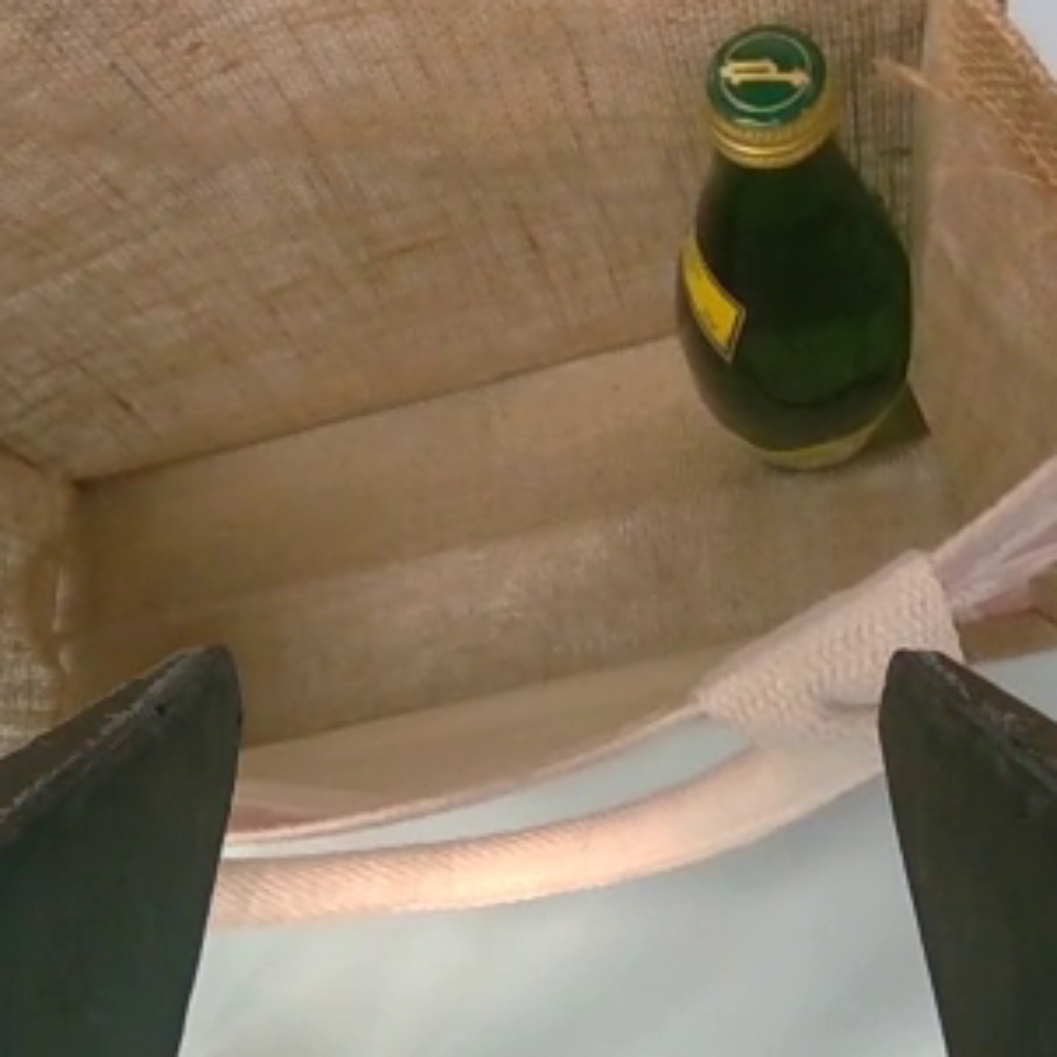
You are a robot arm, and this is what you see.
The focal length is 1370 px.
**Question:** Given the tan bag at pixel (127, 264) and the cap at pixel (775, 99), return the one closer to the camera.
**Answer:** When the tan bag at pixel (127, 264) and the cap at pixel (775, 99) are compared by distance to the camera, the closer is the cap.

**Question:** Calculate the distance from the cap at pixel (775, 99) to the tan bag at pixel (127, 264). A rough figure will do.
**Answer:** A string stretched from the cap at pixel (775, 99) to the tan bag at pixel (127, 264) would measure 21cm.

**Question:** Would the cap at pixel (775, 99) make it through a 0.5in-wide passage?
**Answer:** No

